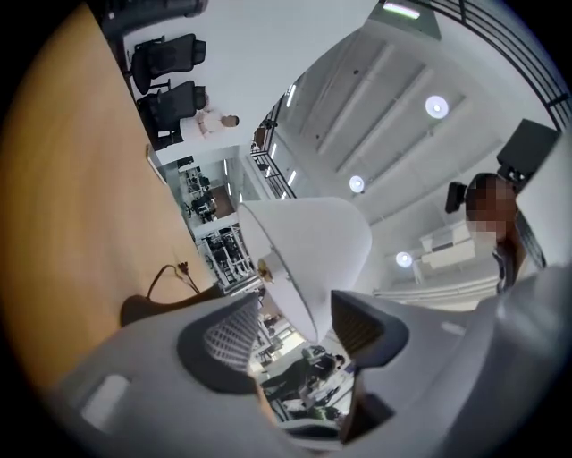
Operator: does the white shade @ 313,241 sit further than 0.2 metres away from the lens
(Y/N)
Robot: N.
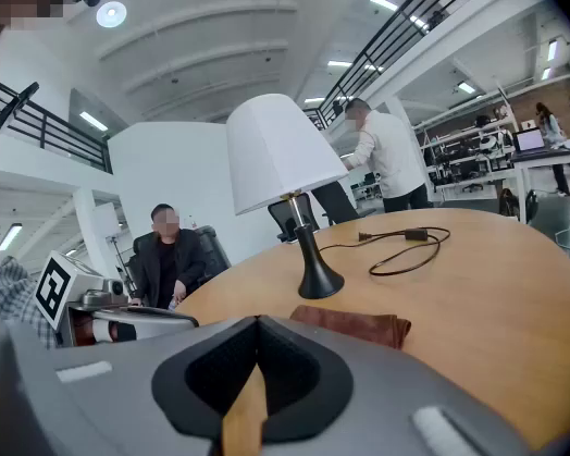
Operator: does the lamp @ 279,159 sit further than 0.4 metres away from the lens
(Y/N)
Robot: N.
